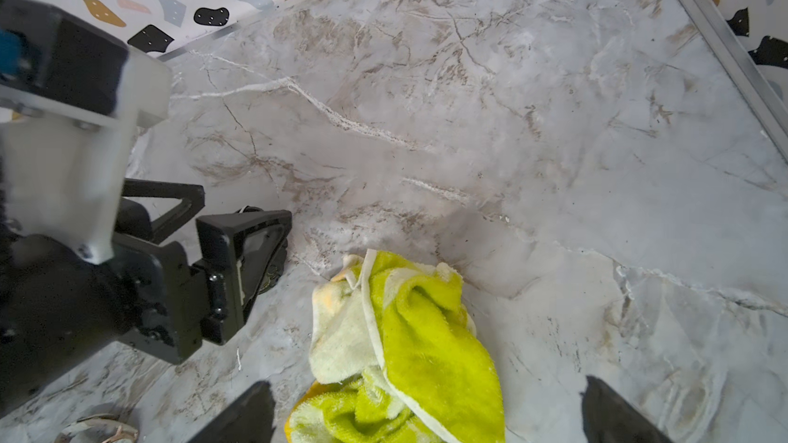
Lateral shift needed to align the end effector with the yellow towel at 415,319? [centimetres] Left 1 centimetre.
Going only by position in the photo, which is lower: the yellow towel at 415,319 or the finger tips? In the photo, the finger tips appear lower than the yellow towel at 415,319.
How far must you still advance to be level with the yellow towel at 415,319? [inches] About 4 inches.
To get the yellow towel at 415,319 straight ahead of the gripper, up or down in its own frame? You'd move down.
